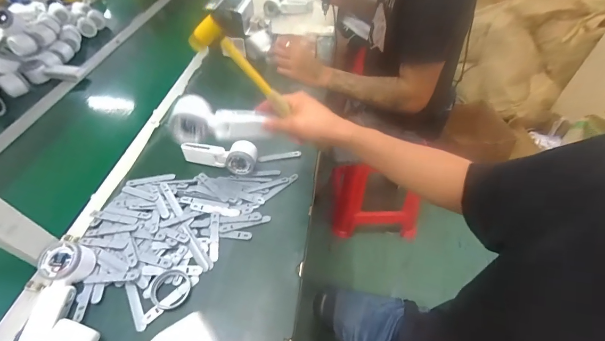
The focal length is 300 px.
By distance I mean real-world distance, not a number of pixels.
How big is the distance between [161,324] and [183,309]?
3.5cm

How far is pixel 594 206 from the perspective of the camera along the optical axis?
1.020 ft

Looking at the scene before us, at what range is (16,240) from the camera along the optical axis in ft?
1.373

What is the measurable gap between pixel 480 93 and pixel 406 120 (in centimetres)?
108.8

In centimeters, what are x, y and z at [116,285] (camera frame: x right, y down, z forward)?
(-29.7, 18.3, 47.4)

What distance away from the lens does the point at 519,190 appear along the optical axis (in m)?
0.355

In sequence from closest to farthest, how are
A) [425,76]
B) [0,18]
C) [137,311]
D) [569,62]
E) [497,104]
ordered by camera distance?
[137,311]
[425,76]
[0,18]
[569,62]
[497,104]

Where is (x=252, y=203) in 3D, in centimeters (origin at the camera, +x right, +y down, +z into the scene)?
(-9.7, 6.5, 58.1)

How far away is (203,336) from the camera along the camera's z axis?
0.299m

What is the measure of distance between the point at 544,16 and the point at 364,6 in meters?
1.234

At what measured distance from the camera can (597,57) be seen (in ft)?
3.746

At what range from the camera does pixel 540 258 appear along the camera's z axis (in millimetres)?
351

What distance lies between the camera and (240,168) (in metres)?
0.613

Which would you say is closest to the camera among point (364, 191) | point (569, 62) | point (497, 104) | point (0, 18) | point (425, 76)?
point (425, 76)

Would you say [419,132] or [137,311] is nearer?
[137,311]

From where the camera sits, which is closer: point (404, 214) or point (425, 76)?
point (425, 76)

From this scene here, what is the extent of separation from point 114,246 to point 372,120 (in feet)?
2.632

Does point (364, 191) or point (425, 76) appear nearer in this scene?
point (425, 76)

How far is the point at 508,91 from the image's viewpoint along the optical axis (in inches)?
66.61

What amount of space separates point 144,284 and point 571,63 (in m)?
2.032

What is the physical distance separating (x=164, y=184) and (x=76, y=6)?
103.3cm

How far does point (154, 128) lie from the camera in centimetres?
73.2

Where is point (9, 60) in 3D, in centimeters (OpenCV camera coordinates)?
(-82.3, -30.9, 83.5)
